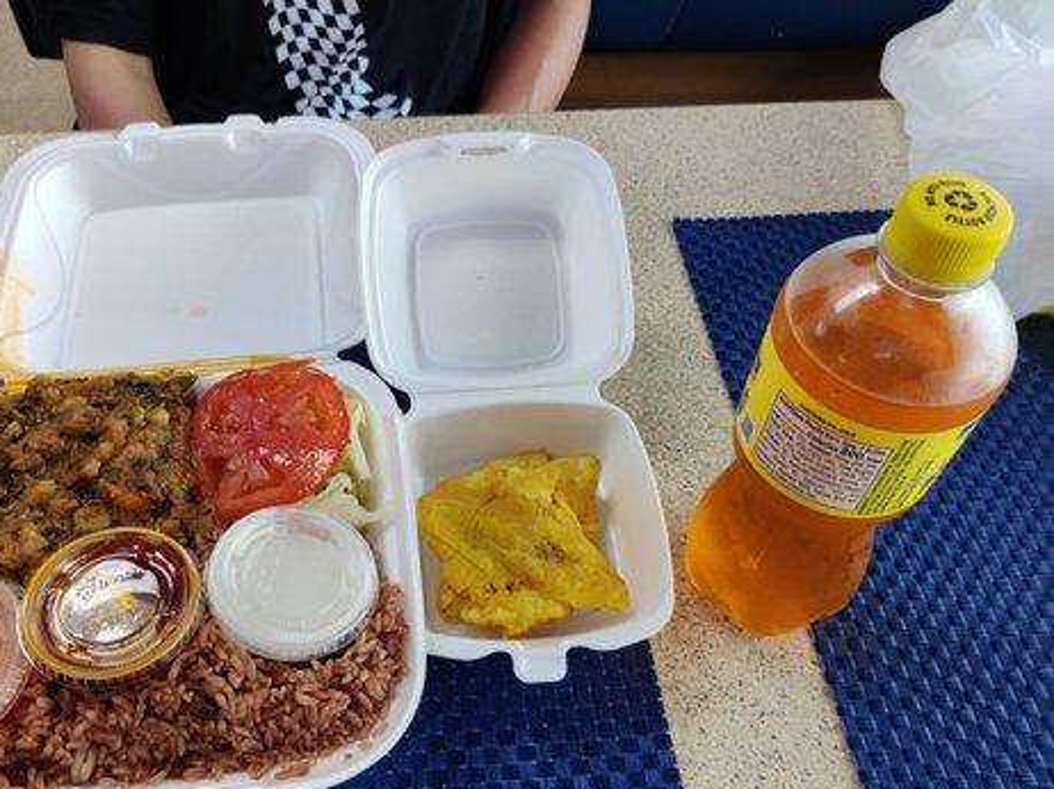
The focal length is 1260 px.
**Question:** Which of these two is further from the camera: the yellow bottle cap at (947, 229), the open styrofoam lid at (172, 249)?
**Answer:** open styrofoam lid

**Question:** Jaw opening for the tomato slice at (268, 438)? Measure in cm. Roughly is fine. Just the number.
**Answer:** 6

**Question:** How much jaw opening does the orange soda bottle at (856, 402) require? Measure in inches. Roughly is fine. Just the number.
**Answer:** 3

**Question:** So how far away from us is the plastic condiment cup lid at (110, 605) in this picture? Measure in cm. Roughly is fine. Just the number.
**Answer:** 42

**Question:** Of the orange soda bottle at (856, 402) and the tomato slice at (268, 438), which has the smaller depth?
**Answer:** orange soda bottle

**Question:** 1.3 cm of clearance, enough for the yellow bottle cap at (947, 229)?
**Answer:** nope

